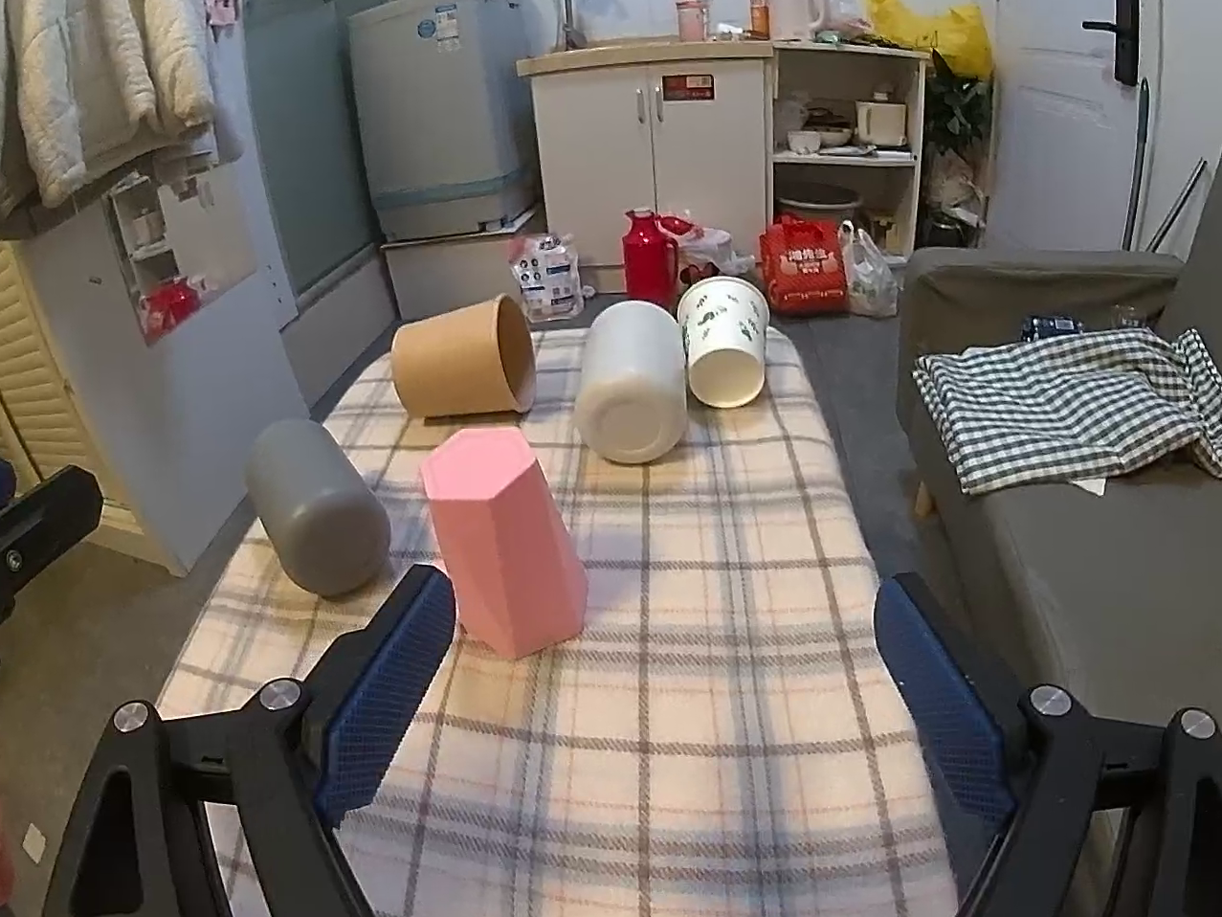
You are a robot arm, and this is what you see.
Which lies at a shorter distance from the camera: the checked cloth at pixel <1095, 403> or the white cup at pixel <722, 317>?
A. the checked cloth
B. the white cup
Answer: B.
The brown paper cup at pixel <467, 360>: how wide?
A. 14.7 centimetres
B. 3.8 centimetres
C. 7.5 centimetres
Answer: C.
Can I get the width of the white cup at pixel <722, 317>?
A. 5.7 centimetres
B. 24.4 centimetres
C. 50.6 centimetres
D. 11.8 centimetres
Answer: A.
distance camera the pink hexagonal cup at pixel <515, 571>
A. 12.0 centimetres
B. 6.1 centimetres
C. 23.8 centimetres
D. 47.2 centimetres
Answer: C.
